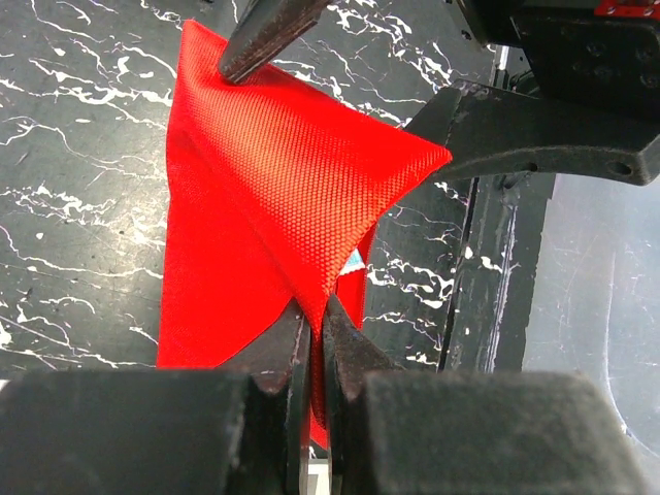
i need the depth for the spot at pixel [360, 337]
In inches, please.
Depth: 3.9 inches.

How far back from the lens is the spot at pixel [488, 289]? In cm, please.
Maybe 49.9 centimetres.

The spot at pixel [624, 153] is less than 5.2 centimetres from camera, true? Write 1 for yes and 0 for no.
0

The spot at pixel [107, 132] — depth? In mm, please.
Around 346 millimetres.

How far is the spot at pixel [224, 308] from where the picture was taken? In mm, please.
Approximately 161 millimetres.

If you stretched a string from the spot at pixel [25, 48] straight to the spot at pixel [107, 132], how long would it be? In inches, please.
Approximately 3.4 inches.

